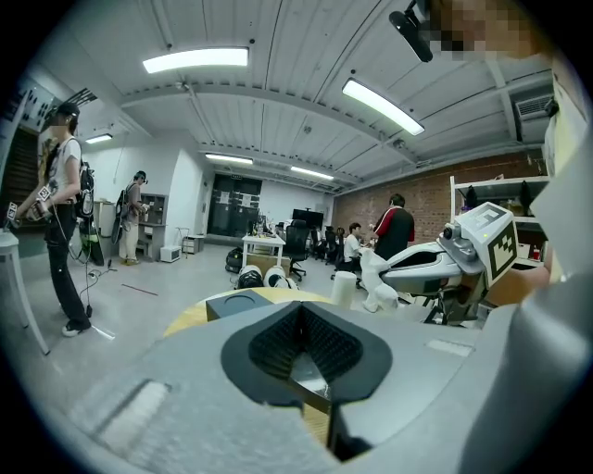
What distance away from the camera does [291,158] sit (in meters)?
3.691

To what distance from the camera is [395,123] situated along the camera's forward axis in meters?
1.691

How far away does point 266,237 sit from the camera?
2327 mm

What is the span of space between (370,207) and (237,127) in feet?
12.912

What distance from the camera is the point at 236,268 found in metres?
2.409

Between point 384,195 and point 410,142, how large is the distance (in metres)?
1.545

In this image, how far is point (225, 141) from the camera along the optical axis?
2.918 m

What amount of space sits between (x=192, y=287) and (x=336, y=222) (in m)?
4.790

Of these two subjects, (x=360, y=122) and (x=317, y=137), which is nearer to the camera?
(x=360, y=122)

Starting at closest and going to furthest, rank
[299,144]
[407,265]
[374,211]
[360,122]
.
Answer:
[407,265] → [360,122] → [299,144] → [374,211]

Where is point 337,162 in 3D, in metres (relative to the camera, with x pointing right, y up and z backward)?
(1.095, 1.987, -3.566)

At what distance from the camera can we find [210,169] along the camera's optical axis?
4.161 m

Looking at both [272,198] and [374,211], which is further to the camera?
[272,198]

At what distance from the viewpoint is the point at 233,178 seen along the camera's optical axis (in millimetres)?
4585

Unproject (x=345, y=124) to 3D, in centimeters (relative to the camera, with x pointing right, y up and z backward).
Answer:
(74.2, 173.7, -182.5)

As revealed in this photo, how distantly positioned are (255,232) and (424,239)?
10.756 ft

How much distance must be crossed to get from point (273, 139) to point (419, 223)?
366.4 centimetres

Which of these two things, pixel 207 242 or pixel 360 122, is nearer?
pixel 360 122

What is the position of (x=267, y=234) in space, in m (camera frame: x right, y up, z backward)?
(-0.608, -0.016, -2.713)

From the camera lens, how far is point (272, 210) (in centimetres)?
489.9

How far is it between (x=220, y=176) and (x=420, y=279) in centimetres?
569.6

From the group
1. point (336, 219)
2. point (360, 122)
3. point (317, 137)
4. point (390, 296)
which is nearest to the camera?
point (390, 296)

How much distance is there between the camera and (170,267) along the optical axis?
2.016 meters
